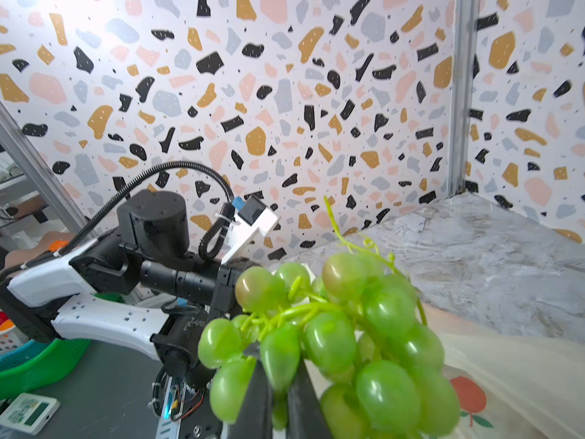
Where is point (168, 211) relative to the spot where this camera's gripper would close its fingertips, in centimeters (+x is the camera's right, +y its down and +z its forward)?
(-13.2, -5.9, 16.7)

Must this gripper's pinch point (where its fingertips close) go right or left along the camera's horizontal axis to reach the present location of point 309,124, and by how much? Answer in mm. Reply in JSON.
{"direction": "right", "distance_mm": 47}

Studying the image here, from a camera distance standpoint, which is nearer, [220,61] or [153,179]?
[220,61]

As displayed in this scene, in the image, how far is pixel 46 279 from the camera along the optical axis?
1.100ft

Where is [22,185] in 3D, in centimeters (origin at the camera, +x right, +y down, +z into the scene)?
(-70.0, -8.2, 59.8)

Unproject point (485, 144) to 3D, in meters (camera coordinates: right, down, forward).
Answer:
(0.488, -0.177, 0.649)

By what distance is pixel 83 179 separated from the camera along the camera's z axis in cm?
55.8

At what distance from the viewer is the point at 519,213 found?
0.625 meters

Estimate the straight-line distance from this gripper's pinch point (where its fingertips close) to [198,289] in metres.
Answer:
0.227

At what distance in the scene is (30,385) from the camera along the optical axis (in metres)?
0.505

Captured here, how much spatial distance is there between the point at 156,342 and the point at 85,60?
1.746ft

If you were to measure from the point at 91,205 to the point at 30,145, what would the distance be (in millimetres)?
161

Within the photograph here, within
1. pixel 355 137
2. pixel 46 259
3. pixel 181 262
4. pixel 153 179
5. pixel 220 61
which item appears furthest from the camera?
pixel 355 137

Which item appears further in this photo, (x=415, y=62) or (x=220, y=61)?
(x=415, y=62)

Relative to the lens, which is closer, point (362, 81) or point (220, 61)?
point (220, 61)

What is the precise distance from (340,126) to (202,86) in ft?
1.137

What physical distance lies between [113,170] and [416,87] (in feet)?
2.530

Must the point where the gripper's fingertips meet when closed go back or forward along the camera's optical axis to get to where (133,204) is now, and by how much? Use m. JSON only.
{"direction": "forward", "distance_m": 0.164}

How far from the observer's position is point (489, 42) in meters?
0.563

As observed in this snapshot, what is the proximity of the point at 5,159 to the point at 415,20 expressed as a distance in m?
1.029

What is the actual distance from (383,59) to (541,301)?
1.794ft

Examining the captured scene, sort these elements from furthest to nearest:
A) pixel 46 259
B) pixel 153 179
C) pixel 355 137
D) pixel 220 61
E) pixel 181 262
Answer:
1. pixel 355 137
2. pixel 153 179
3. pixel 220 61
4. pixel 46 259
5. pixel 181 262

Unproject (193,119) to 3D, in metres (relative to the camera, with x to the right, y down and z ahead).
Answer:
(-0.233, -0.220, 0.564)

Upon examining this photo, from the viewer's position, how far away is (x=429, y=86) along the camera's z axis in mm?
641

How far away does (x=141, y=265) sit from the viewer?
0.299m

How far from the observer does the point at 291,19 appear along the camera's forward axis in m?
0.529

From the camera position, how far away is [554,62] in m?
0.472
